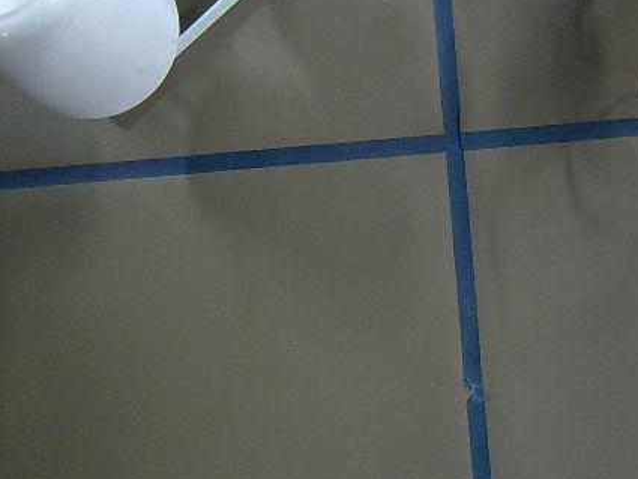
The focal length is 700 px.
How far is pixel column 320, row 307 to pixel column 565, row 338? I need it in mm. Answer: 134 millimetres
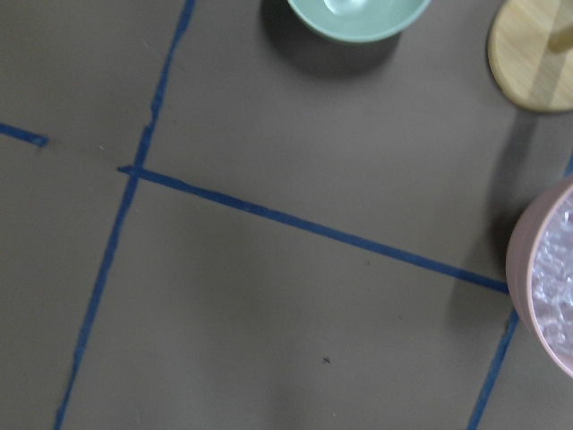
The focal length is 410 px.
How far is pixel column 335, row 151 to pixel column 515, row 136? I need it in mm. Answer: 174 millimetres
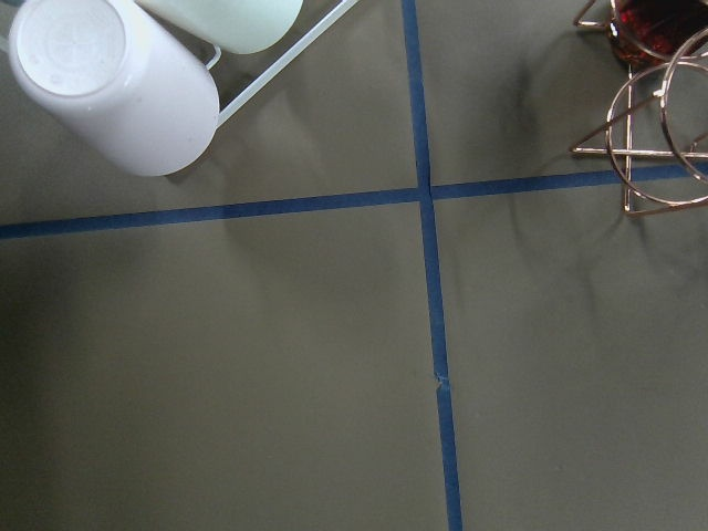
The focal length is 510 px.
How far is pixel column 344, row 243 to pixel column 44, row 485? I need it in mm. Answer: 280 millimetres
